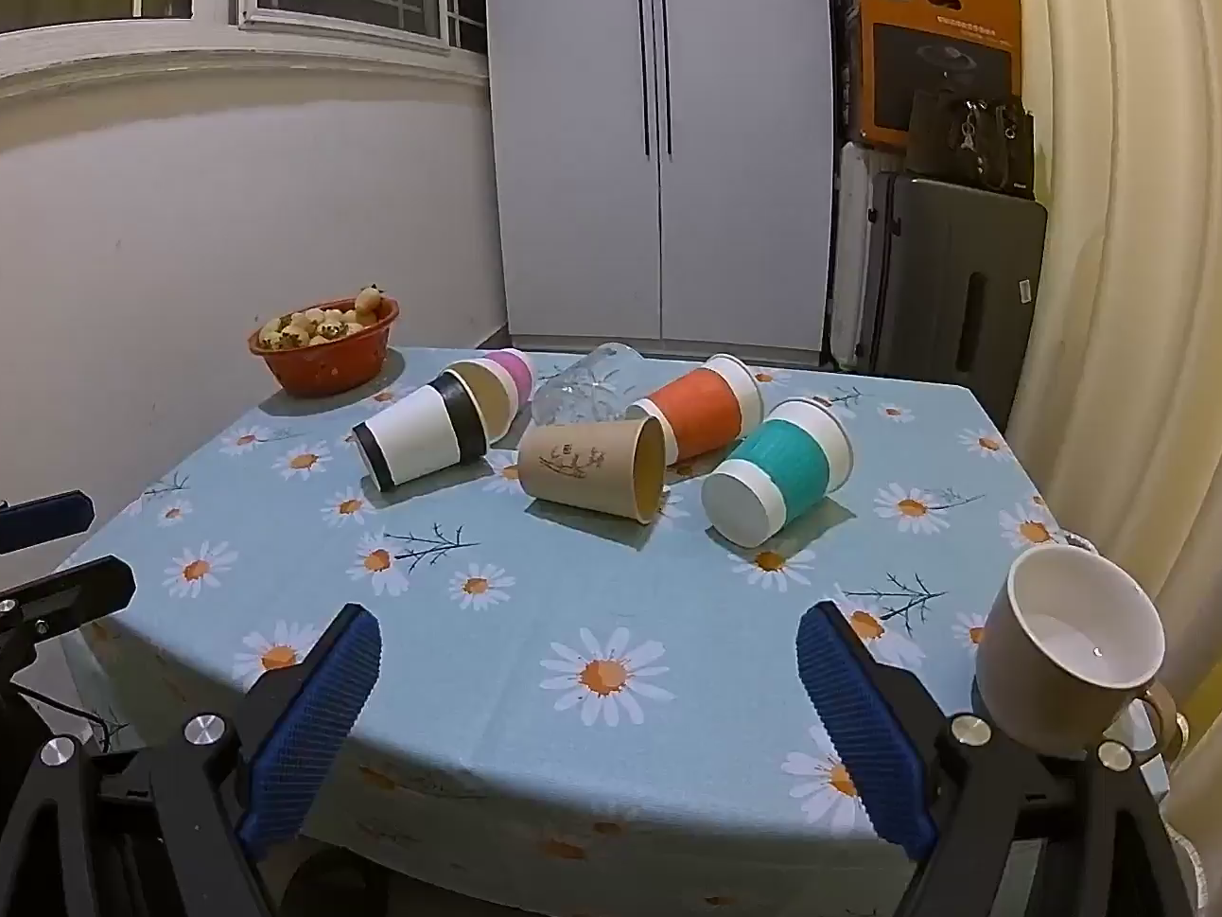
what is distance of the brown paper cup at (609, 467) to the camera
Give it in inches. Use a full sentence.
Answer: From where the picture was taken, the brown paper cup at (609, 467) is about 14.2 inches away.
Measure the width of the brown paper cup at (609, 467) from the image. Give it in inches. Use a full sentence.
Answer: The brown paper cup at (609, 467) measures 2.2 inches across.
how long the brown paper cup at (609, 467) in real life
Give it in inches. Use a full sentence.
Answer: The length of the brown paper cup at (609, 467) is about 3.9 inches.
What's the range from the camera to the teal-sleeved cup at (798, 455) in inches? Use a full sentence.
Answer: The teal-sleeved cup at (798, 455) appears at a camera distance of 13.7 inches.
